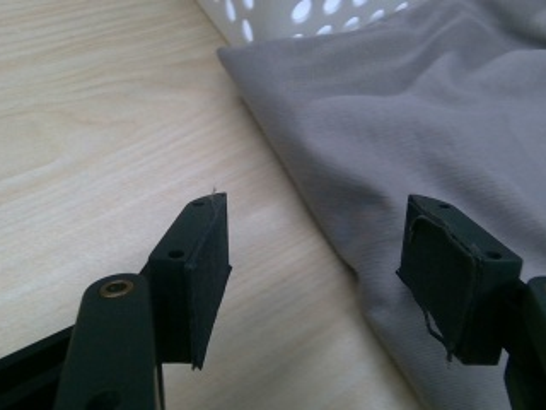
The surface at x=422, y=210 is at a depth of 8.9 cm.
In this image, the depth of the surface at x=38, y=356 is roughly 6.4 cm.
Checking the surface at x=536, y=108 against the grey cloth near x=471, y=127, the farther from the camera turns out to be the surface at x=536, y=108.
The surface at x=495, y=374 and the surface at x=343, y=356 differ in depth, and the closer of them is the surface at x=495, y=374.
